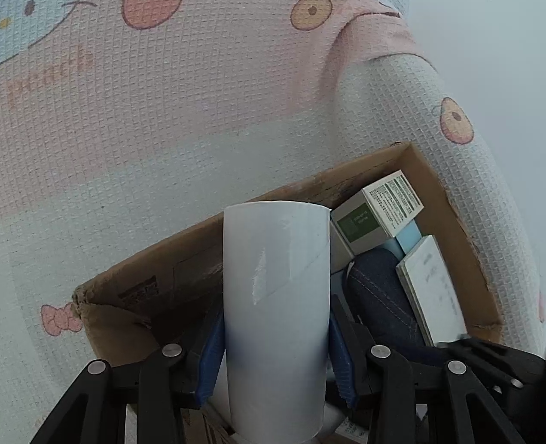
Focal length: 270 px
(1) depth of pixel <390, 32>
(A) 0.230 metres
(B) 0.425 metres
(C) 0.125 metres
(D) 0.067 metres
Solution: A
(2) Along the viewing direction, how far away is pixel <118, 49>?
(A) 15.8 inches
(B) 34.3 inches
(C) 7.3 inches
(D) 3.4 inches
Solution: C
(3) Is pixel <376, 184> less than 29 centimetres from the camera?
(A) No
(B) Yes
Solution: B
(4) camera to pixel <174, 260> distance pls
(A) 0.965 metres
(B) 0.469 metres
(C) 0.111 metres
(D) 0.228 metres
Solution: C
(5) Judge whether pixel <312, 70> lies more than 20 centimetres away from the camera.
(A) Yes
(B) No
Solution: A
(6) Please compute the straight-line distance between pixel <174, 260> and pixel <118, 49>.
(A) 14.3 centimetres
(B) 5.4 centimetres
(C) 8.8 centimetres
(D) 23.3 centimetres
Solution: D
